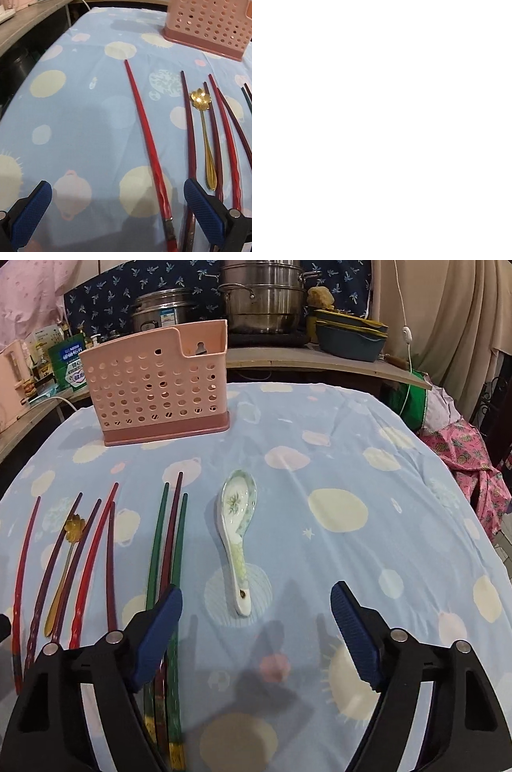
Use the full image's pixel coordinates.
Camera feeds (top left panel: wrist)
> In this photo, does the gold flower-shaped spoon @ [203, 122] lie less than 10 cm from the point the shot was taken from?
No
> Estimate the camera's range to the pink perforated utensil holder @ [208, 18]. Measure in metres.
It's about 0.213 m away.
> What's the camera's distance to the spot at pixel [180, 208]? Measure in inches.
Depth: 4.8 in.
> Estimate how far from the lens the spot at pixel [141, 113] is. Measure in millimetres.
Close to 170 mm.
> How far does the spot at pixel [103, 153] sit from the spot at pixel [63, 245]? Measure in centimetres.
Somewhere around 9.2 cm.
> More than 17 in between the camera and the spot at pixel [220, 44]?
No
